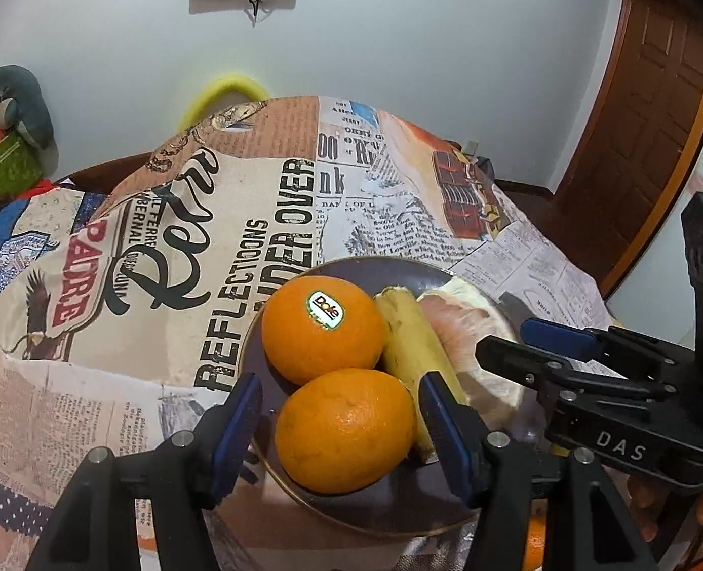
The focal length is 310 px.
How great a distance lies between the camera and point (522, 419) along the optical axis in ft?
0.512

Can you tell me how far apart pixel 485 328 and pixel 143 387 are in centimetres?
21.7

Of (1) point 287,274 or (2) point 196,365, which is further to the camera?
(1) point 287,274

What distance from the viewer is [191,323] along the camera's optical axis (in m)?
0.188

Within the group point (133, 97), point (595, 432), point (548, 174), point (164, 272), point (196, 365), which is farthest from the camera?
point (548, 174)

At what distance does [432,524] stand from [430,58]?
1580 millimetres

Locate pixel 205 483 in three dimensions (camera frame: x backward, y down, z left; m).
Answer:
(-0.059, 0.048, 0.036)

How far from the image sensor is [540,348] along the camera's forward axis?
17.1 centimetres

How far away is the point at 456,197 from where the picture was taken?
0.390m

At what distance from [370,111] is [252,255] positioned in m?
0.414

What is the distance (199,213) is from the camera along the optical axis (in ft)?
1.022

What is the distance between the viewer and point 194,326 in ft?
0.613

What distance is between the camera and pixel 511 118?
1455 millimetres

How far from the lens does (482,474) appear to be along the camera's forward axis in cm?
6.3

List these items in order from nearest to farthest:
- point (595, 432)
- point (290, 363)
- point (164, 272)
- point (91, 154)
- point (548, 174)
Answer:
point (595, 432), point (290, 363), point (164, 272), point (91, 154), point (548, 174)

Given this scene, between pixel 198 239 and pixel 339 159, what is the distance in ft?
0.755

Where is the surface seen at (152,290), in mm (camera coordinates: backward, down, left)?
(-204, 2, 152)

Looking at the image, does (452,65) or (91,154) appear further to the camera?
(452,65)

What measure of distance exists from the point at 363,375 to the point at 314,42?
1341 mm

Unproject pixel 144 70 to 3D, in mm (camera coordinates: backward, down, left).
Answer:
(-809, -874, 810)

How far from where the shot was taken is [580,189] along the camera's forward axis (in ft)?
5.346

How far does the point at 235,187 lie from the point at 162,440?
29.9 centimetres

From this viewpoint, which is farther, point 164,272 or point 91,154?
point 91,154
